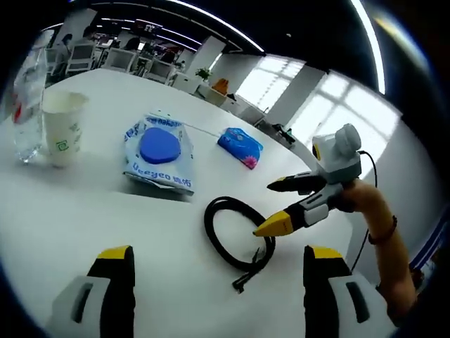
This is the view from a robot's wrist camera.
What's the span of the small blue packet near (235, 141) along its longest direction?
~0.127 meters
